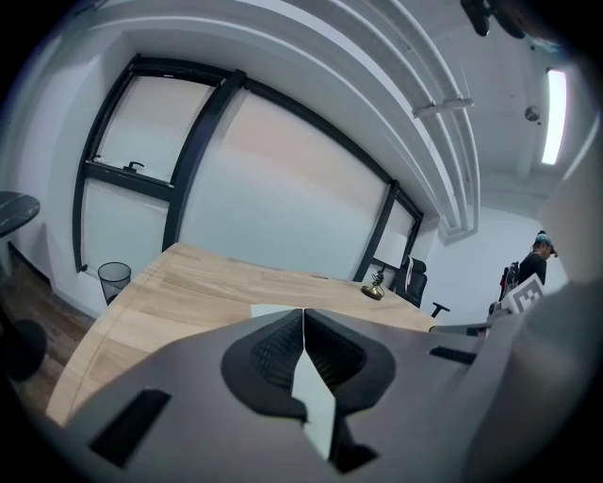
Determine whether the spot at pixel (x=294, y=133) is located at a distance greater than 600 mm from the camera. Return a boolean.

True

Determine whether the spot at pixel (x=242, y=203) is located at a distance greater than 1000 mm from the camera. Return a boolean.

False

Determine whether the spot at pixel (x=236, y=308) is located at a distance greater than 600 mm from the camera. Return a boolean.

False

Determine whether the spot at pixel (x=242, y=264) is located at a distance greater than 900 mm from the camera. Return a boolean.

False

Determine whether the spot at pixel (x=273, y=209) is located at a distance greater than 1700 mm from the camera. Return a boolean.

False

Determine whether the spot at pixel (x=405, y=143) is located at a distance greater than 2000 mm from the camera. Return a boolean.

False

Tell me how far into the scene the spot at pixel (x=242, y=151) sits, measured from the camera.

746 mm

